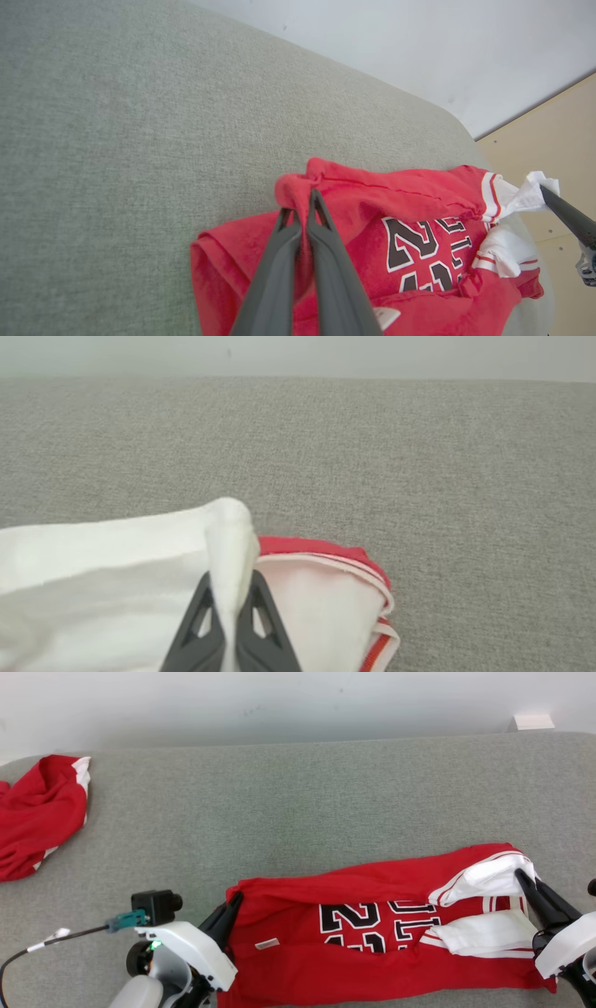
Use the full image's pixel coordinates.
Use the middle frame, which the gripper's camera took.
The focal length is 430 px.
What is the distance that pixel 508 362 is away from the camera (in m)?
0.569

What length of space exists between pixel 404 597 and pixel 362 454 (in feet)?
0.321

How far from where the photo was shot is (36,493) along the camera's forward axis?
0.228 m

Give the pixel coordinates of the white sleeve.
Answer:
(100, 572)

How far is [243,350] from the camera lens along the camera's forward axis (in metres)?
0.594

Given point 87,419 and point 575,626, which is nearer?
point 575,626

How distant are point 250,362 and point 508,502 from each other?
46.1 centimetres

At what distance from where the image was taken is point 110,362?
2.063ft

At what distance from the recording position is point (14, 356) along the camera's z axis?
63.8 cm

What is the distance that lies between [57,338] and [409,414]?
1.867ft

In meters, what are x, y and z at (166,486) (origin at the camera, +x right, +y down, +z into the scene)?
(-0.074, -0.010, 0.232)

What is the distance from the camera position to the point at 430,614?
184 mm

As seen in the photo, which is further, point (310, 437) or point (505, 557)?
point (310, 437)

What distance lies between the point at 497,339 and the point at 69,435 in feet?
1.648

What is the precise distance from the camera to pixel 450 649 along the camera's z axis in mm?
174

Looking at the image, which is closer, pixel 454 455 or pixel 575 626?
pixel 575 626

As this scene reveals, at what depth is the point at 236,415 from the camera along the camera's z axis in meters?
0.294

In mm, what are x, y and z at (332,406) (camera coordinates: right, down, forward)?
(23, -68, 305)
